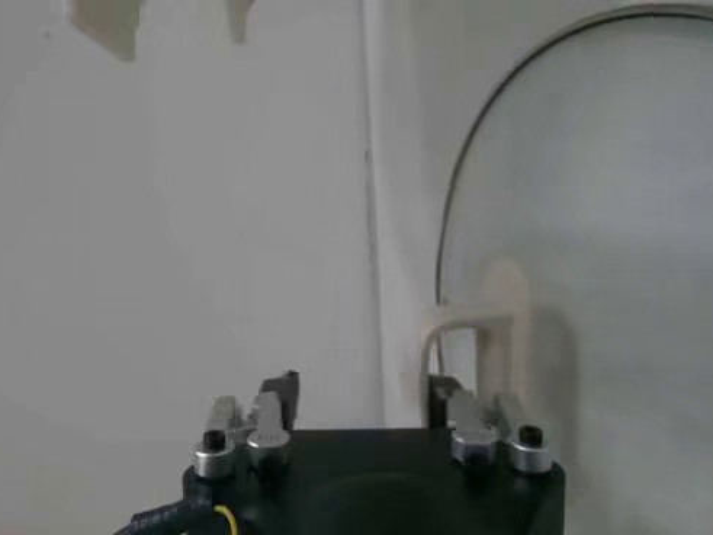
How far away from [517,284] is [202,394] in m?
0.414

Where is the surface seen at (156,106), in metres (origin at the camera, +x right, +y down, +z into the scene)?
(-0.207, -0.166, 0.483)

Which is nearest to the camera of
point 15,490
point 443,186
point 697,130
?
point 697,130

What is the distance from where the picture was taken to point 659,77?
147mm

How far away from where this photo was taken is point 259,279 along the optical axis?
0.530 metres

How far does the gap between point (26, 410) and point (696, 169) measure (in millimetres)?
613

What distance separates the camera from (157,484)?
0.541 m

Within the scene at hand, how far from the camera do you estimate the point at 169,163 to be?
493 mm

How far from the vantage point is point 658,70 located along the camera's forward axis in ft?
0.481

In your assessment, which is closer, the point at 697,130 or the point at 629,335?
the point at 697,130

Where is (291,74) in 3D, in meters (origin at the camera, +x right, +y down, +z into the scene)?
(-0.070, -0.204, 0.503)

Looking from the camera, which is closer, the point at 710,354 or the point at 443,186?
the point at 710,354

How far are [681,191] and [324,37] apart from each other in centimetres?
44.2

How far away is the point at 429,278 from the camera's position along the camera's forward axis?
37.2 cm

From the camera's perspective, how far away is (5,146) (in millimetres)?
460

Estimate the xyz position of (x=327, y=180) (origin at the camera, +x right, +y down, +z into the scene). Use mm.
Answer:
(-33, -95, 528)

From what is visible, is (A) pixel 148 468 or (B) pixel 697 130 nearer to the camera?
(B) pixel 697 130

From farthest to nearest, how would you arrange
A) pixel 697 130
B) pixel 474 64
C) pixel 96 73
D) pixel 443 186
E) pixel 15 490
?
pixel 15 490
pixel 96 73
pixel 443 186
pixel 474 64
pixel 697 130

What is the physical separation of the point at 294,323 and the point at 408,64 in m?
0.302

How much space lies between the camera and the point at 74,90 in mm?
466

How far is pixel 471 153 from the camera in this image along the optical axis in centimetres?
27.3

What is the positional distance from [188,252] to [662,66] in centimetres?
45.9

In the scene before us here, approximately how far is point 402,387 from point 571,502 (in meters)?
0.275
